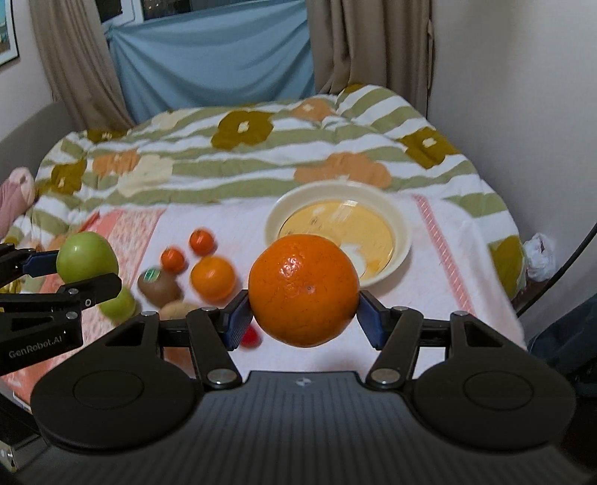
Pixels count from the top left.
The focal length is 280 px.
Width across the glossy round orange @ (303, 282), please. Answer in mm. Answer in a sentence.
In reality, the glossy round orange @ (303, 282) is 53 mm wide.
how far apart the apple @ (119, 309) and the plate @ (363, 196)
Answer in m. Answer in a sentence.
A straight line from the apple @ (119, 309) to the plate @ (363, 196) would be 0.389 m long.
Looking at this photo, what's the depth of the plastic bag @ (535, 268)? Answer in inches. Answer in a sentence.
The distance between the lens and the plastic bag @ (535, 268) is 24.4 in.
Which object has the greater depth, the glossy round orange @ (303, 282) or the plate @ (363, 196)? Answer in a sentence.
Of the pair the glossy round orange @ (303, 282) and the plate @ (363, 196), the one farther out is the plate.
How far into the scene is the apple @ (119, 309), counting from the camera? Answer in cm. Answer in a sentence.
The camera sees the apple @ (119, 309) at a depth of 29.0 cm.
